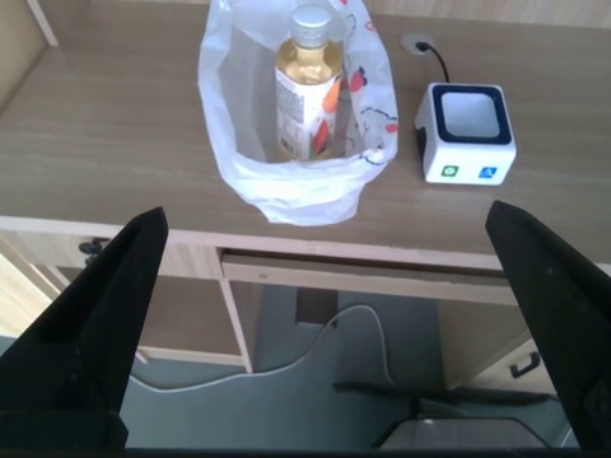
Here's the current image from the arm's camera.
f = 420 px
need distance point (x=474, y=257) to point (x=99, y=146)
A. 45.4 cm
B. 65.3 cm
A
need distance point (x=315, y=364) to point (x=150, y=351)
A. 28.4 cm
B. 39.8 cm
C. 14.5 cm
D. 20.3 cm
B
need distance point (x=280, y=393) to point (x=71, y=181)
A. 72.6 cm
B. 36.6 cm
A
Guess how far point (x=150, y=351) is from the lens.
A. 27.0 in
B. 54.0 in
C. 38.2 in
C
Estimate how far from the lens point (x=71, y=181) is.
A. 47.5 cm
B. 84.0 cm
A
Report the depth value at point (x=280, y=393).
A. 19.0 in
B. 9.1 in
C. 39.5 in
C
